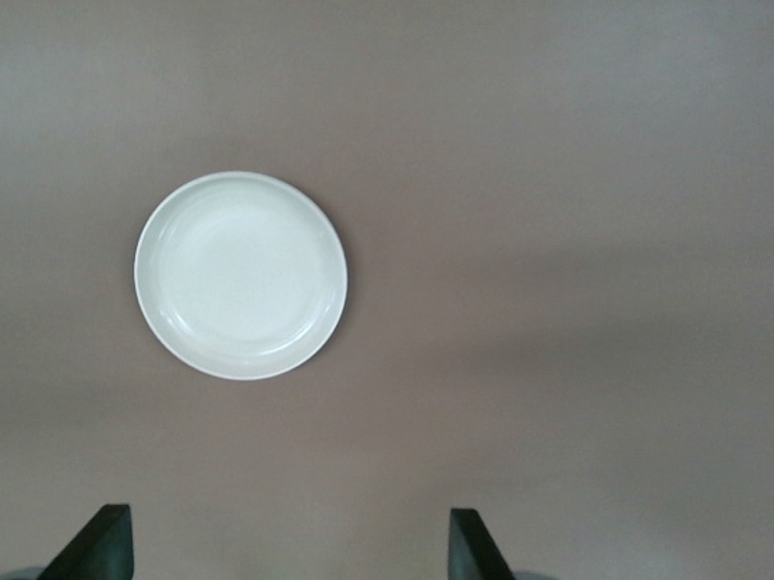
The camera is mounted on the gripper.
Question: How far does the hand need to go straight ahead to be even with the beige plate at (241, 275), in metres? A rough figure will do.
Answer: 0.37 m

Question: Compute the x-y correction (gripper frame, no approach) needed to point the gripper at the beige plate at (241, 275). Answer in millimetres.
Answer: Left 72 mm; up 65 mm

